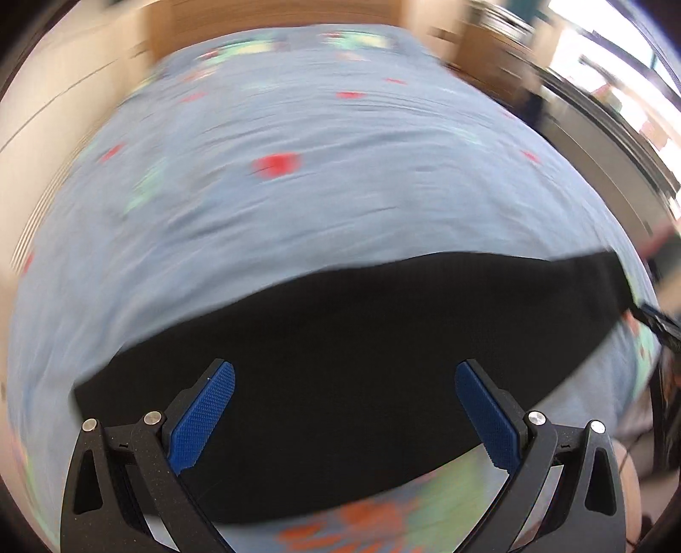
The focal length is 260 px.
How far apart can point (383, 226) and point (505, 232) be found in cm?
17.6

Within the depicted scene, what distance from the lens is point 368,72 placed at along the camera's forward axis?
1.958 ft

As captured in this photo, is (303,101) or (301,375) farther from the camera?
(303,101)

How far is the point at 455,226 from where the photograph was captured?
29.1cm

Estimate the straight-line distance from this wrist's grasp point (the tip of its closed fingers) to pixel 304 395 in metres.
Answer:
0.071

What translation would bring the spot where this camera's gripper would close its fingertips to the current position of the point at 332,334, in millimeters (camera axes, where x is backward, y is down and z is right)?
(-70, 4, -6)

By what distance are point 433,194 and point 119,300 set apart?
0.394 meters

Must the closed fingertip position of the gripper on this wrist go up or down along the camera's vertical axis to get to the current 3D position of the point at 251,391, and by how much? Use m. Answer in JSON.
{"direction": "down", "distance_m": 0.044}

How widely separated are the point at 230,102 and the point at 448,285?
0.550 metres

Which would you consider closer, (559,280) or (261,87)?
(559,280)

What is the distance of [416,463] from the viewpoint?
0.160 m

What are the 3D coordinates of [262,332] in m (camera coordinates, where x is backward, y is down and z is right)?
(-0.197, 0.037, -0.061)

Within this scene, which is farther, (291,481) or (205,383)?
(291,481)

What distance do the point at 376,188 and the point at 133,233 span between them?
309 mm

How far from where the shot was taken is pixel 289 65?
1.970 feet

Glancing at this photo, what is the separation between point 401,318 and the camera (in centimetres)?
20.9

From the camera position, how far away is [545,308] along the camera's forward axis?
0.731 feet

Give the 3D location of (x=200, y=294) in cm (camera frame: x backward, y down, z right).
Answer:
(-21.3, 0.8, -12.7)

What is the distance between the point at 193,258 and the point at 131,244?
10.4 centimetres

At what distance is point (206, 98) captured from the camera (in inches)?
17.58

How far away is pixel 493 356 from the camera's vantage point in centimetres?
20.0

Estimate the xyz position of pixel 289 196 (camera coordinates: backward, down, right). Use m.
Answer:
(-0.278, -0.099, -0.058)

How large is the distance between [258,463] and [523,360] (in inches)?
9.70

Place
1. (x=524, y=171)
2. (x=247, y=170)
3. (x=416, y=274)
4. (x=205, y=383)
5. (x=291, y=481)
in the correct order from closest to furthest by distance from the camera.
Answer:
(x=205, y=383) < (x=291, y=481) < (x=416, y=274) < (x=247, y=170) < (x=524, y=171)

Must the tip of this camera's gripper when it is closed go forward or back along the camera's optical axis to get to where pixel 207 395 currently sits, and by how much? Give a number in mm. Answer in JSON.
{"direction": "back", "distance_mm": 49}

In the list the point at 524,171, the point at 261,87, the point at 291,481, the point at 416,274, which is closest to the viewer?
the point at 291,481

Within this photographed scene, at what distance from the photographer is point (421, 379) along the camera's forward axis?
0.190 metres
